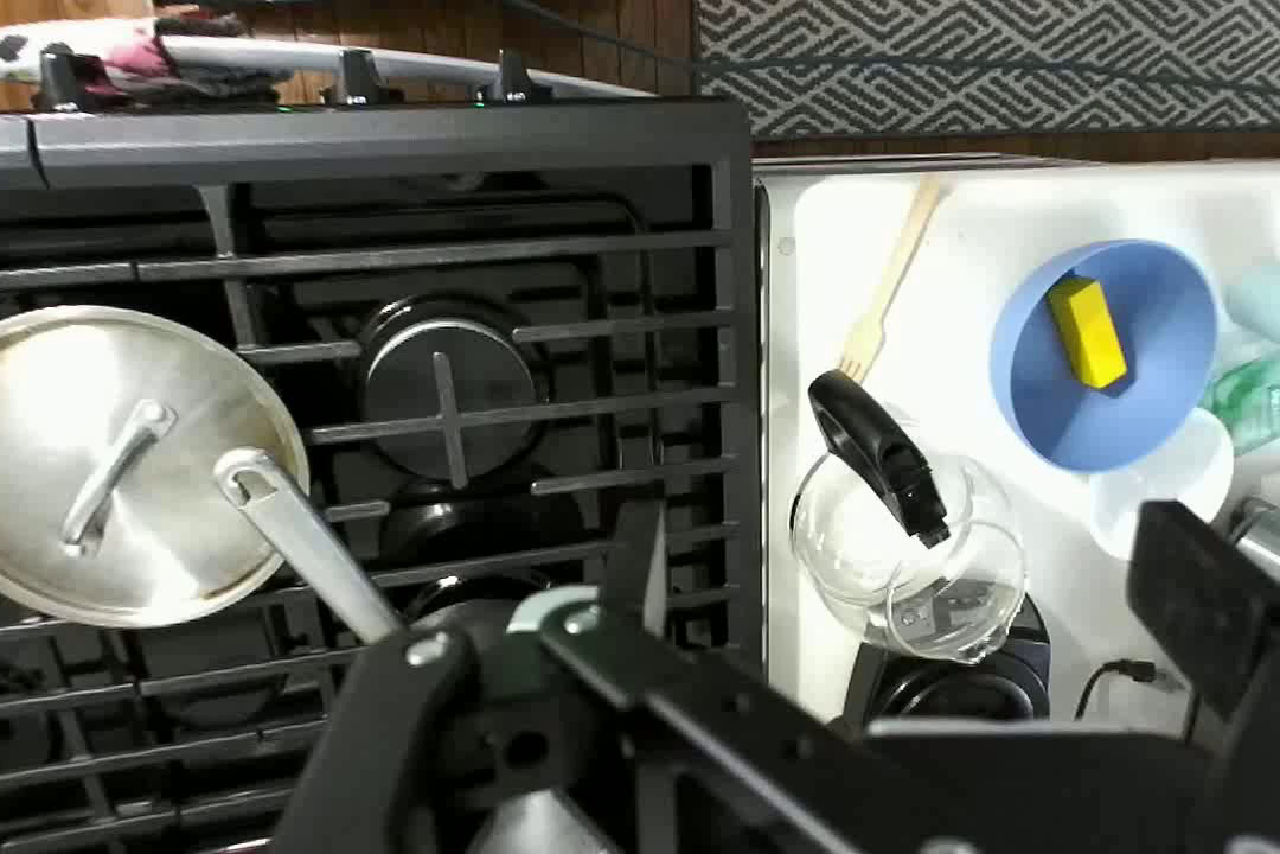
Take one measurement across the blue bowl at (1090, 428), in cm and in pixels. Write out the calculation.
Real size ≈ 16.2 cm
Edge pixels: (991, 355), (1213, 355)
Apparent size = 1213 - 991 = 222 px
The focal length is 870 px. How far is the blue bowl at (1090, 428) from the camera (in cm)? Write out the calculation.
Depth = focal length · real size / apparent size = 870 · 16.2 / 222 = 63.5 cm
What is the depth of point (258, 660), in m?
0.591
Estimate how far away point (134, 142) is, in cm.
45.1
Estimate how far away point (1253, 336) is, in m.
0.700
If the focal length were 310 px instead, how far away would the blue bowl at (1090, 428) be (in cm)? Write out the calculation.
Depth = focal length · real size / apparent size = 310 · 16.2 / 222 = 22.6 cm
